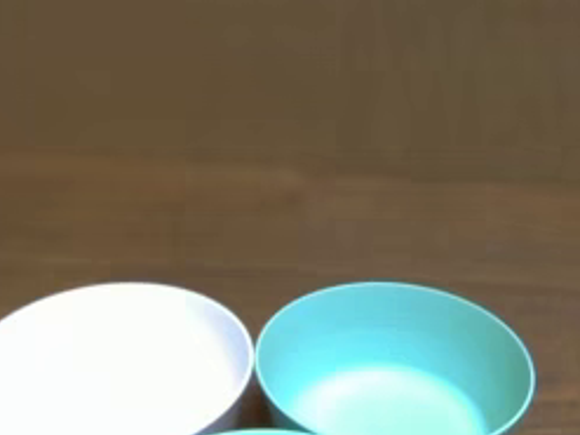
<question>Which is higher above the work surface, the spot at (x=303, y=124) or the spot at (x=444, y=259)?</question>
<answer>It's the spot at (x=303, y=124).</answer>
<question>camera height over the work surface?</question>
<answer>It's 246 millimeters up.</answer>
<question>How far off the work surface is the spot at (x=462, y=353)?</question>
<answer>It's 26 millimeters up.</answer>
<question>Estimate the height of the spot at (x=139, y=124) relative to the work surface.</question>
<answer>Its height is 30 millimeters.</answer>
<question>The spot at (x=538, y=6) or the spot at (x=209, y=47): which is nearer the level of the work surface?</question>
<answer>The spot at (x=209, y=47) is lower.</answer>
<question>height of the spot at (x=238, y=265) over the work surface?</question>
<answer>It's 0 millimeters up.</answer>
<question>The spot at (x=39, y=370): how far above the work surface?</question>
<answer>Its height is 28 millimeters.</answer>
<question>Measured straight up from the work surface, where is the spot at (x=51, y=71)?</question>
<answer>It's 69 millimeters up.</answer>
